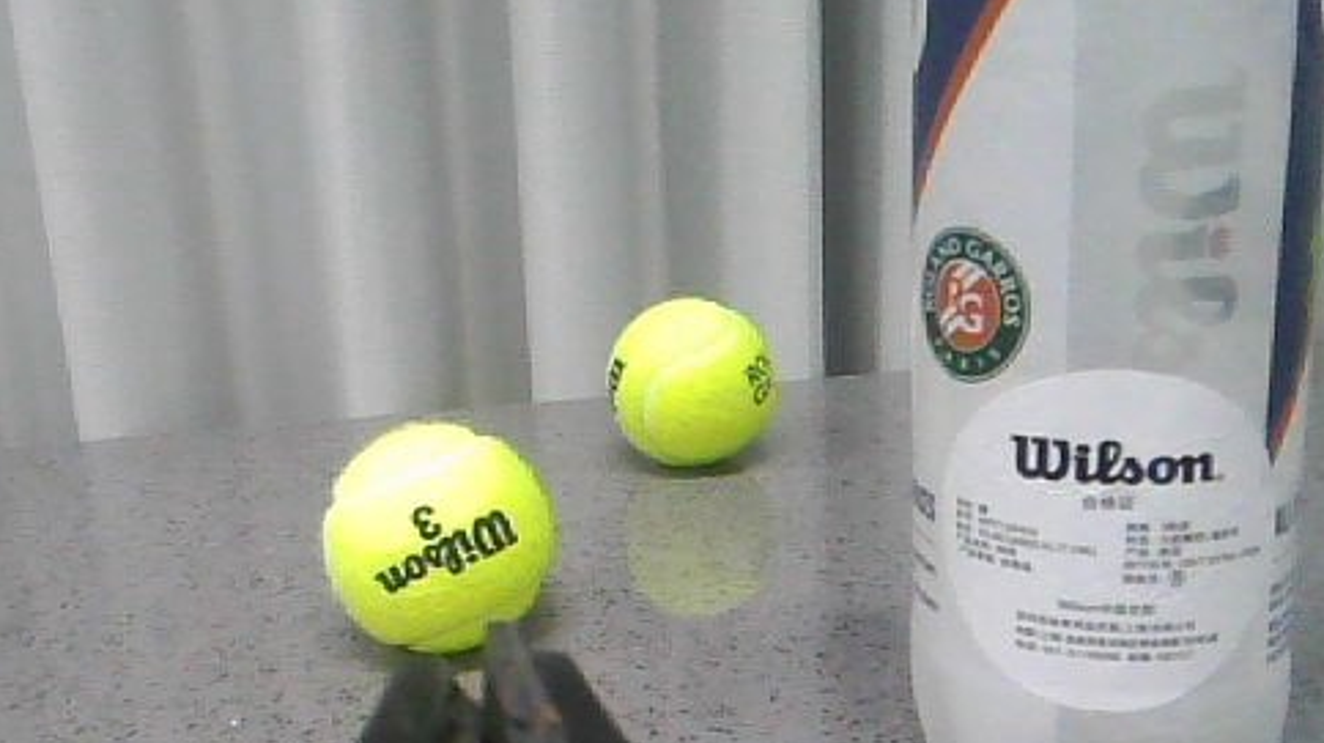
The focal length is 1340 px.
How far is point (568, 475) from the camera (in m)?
0.554
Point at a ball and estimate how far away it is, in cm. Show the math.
Location: (439, 514)
Edges: (324, 537), (555, 537)
Size in the image = 555 - 324 = 231 px
Actual size ~ 6.6 cm
Depth = focal length * actual size / size in the image = 1340 * 6.6 / 231 = 38.3 cm
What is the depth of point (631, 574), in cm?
44.7
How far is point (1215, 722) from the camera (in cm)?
26.8
